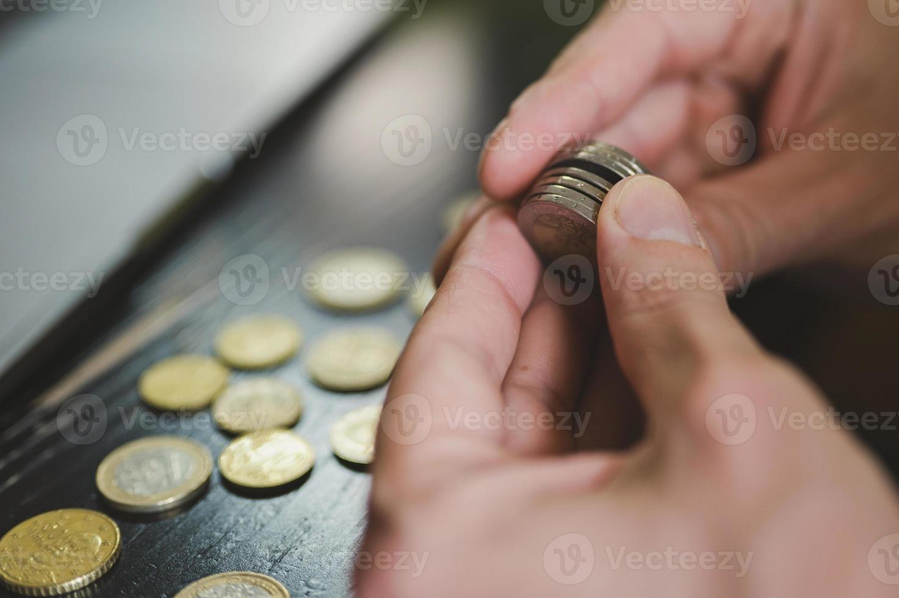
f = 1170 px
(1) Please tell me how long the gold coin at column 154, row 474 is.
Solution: Looks like 0.9 inches.
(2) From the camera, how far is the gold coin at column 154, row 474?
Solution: I'd say 9.1 inches.
